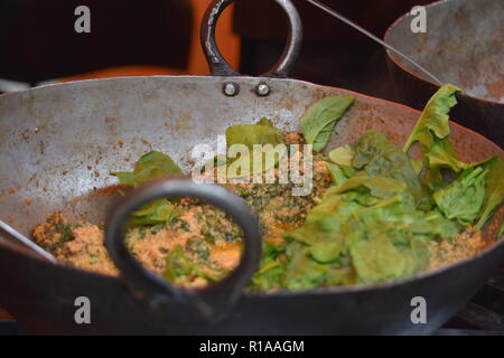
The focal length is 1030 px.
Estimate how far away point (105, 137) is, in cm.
103.8
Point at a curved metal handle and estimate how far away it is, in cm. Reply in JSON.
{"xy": [164, 289], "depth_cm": 69.0}
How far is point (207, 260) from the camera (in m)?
0.852
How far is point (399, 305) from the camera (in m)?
0.728
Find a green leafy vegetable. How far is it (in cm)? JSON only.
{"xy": [437, 132], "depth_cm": 93.7}
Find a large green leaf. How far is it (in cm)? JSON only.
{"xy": [388, 163], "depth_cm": 92.1}
